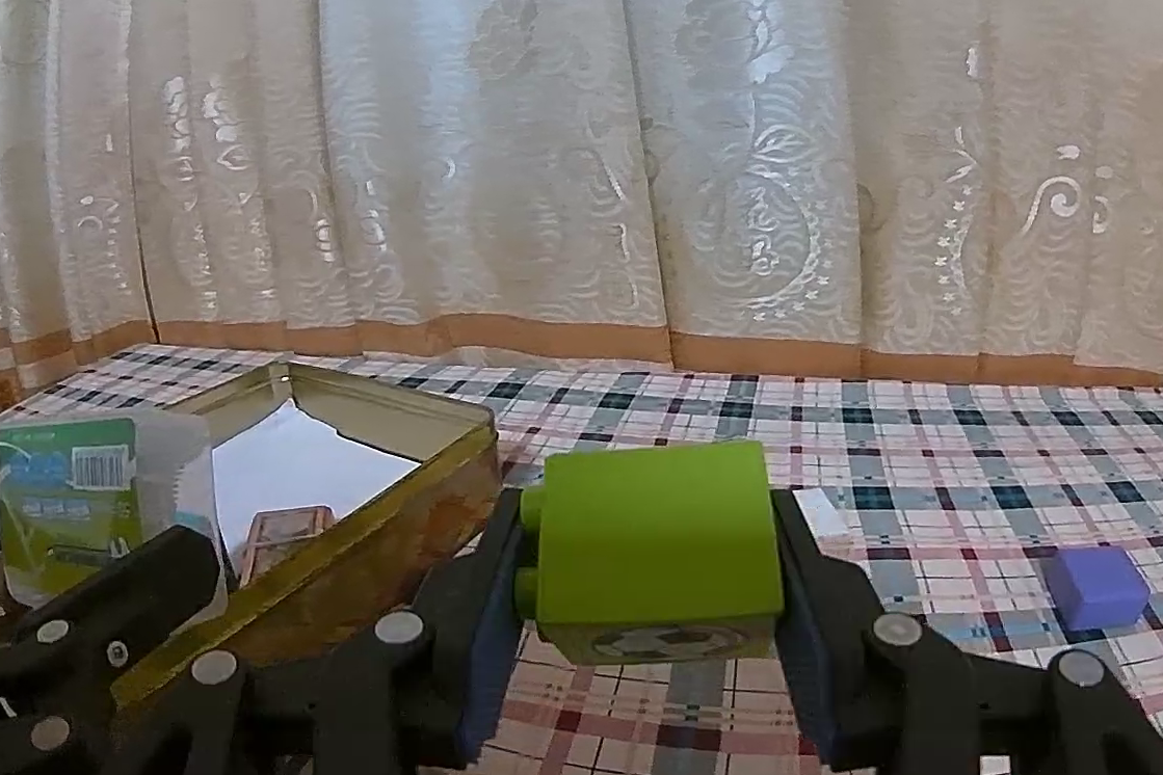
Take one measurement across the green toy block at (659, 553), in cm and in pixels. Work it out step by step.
Real span: about 3.8 cm
Edge pixels: (535, 560), (779, 547)
Span in pixels = sqrt((779 - 535)^2 + (560 - 547)^2) = 244 px
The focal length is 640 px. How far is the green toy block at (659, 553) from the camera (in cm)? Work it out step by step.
Distance from the camera = focal length * real span / span in pixels = 640 * 3.8 / 244 = 10.0 cm
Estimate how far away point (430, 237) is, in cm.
51.8
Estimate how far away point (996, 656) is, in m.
0.20
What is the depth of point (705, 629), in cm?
9.2
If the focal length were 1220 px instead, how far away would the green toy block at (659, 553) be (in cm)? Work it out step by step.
Distance from the camera = focal length * real span / span in pixels = 1220 * 3.8 / 244 = 19.0 cm
